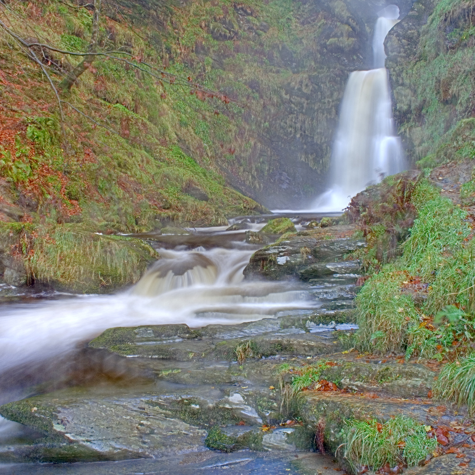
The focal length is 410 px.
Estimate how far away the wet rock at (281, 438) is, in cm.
348.8
